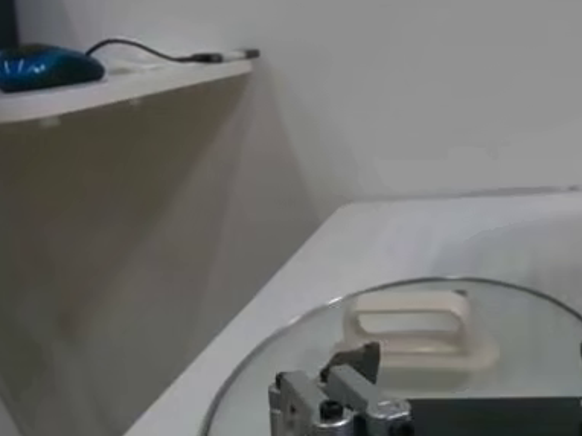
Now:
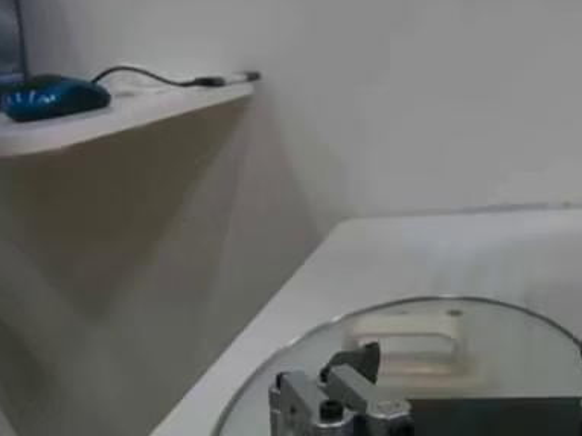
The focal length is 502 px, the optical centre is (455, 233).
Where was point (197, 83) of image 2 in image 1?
[194, 58]
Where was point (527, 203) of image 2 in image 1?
[533, 186]
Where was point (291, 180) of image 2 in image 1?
[291, 161]
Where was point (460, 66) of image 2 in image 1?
[465, 43]
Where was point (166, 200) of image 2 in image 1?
[164, 181]
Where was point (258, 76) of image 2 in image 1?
[257, 54]
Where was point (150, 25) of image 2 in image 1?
[146, 0]
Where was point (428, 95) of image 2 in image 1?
[432, 73]
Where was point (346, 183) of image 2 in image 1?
[347, 165]
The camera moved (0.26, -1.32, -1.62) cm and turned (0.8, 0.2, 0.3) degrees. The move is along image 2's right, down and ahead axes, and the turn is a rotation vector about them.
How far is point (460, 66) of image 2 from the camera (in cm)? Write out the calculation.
In image 1: (465, 43)
Lens distortion: small
With the camera's turn undone = (465, 43) rotated by (-0.8, -0.2, -0.3) degrees = (462, 51)
Shift in y = 51 − 66 = -15 px
Pixels from centre = 51 − 233 = -182 px
Depth = (focal length × move down − pixels from centre × move ahead) / shift = (502 × (-1.32) − (-182) × (-1.62)) / (-15) = (-662.64 − 294.84) / (-15) = -957.48 / (-15) = 63.8 cm
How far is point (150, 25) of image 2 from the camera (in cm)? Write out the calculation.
In image 1: (146, 0)
Lens distortion: small
With the camera's turn undone = (146, 0) rotated by (-0.8, -0.2, -0.3) degrees = (144, 10)
Shift in y = 10 − 25 = -15 px
Pixels from centre = 10 − 233 = -223 px
Depth = (focal length × move down − pixels from centre × move ahead) / shift = (502 × (-1.32) − (-223) × (-1.62)) / (-15) = (-662.64 − 361.26) / (-15) = -1023.9 / (-15) = 68.3 cm
